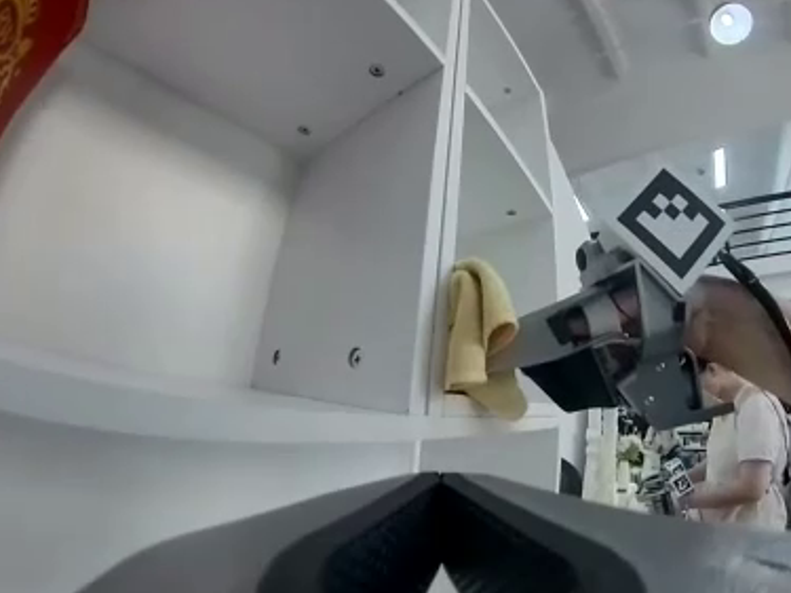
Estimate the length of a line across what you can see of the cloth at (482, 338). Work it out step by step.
Real size ≈ 4.0 cm
Edge pixels: (446, 338), (511, 338)
Size in the image = 511 - 446 = 65 px
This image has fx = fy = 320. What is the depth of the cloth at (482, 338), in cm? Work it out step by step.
Distance = focal length · real size / size in the image = 320 · 4.0 / 65 = 19.7 cm
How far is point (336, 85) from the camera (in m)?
0.274
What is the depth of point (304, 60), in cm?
24.4
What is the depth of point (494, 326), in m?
0.177
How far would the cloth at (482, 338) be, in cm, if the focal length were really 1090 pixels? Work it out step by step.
Distance = focal length · real size / size in the image = 1090 · 4.0 / 65 = 67.1 cm
